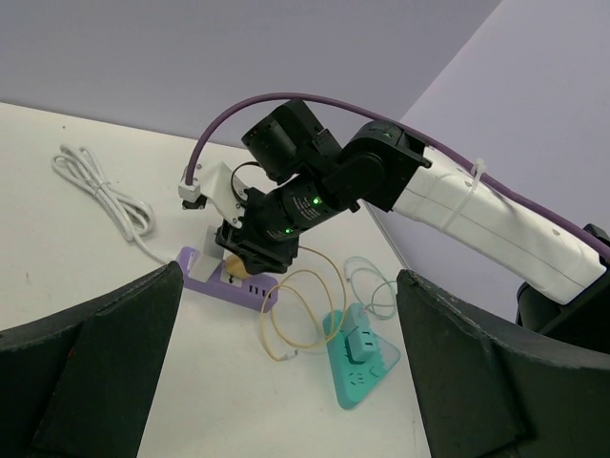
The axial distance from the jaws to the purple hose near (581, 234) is 5 inches.
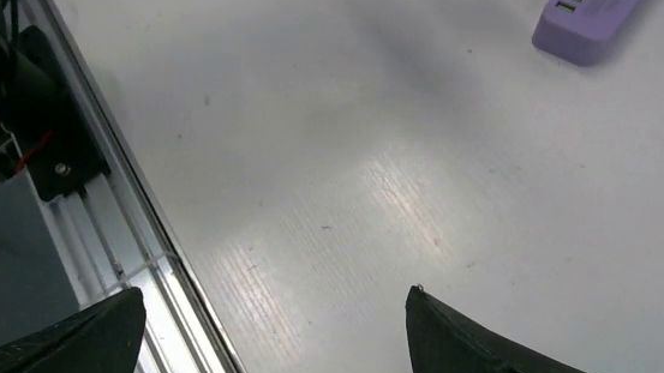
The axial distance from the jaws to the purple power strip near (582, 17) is 10 inches.
